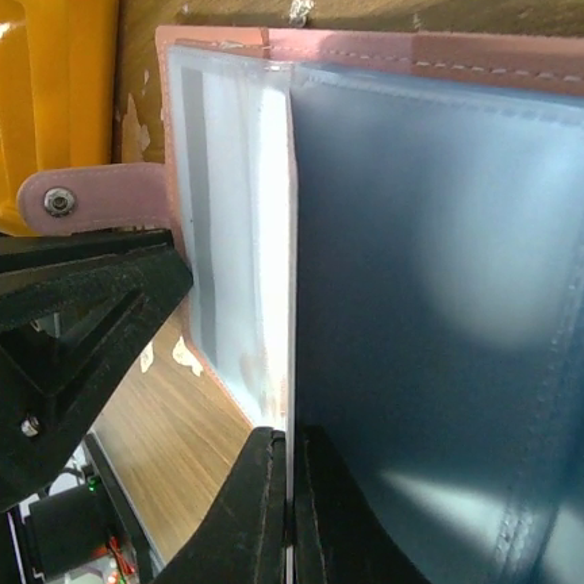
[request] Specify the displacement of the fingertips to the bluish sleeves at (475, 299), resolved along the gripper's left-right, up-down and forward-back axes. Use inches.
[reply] Right by 1.0 in, up by 1.4 in and back by 0.3 in.
